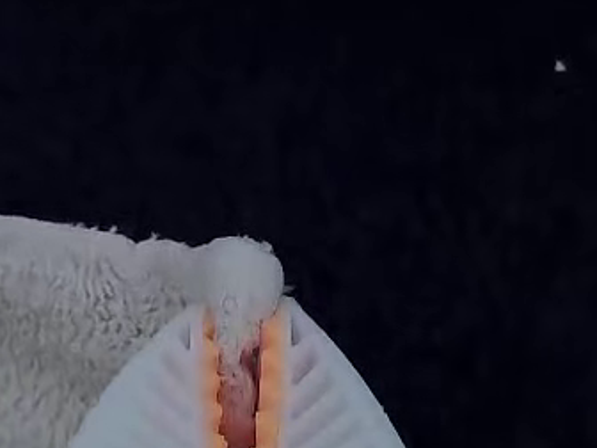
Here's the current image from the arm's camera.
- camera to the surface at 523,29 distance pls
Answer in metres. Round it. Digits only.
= 0.22
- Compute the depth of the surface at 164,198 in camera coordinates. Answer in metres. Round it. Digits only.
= 0.20
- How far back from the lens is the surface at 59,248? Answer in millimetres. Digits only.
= 152
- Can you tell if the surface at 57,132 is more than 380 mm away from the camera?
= Nope
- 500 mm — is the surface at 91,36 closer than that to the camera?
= Yep
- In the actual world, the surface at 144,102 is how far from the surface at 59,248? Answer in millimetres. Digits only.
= 64
